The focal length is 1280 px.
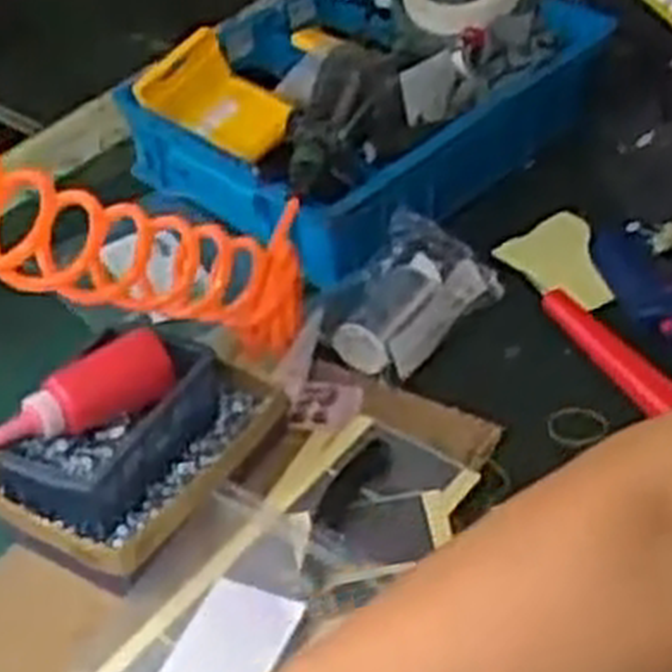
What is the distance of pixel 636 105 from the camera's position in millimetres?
1147

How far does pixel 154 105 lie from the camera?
3.566ft

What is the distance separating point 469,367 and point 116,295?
0.30 meters

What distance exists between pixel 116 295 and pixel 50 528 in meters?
0.15

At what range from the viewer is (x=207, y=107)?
3.622 feet

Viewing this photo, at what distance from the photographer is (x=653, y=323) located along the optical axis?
94.2 cm

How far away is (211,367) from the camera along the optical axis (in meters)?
0.85

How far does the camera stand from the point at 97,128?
1.22 m

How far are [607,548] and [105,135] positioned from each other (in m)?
0.87

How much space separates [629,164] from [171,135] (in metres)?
0.39

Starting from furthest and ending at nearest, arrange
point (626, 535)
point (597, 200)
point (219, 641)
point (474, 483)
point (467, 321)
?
point (597, 200)
point (467, 321)
point (474, 483)
point (219, 641)
point (626, 535)

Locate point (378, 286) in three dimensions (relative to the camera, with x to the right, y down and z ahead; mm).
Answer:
(33, -38, 988)

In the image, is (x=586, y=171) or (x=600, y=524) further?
(x=586, y=171)

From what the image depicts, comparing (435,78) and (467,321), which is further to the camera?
(435,78)

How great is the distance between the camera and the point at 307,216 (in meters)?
0.95

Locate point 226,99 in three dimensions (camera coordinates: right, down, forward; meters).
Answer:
(-0.096, -0.208, 1.107)

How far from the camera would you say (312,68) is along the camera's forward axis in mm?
1163

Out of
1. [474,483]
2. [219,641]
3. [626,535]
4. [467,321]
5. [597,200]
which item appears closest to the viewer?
[626,535]

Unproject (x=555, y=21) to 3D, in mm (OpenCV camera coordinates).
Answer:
(201, -288, 1157)

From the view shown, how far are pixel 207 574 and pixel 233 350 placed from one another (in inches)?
8.15

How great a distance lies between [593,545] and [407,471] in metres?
0.40

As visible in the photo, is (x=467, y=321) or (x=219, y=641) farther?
(x=467, y=321)

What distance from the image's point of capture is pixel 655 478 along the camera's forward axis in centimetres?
45.0
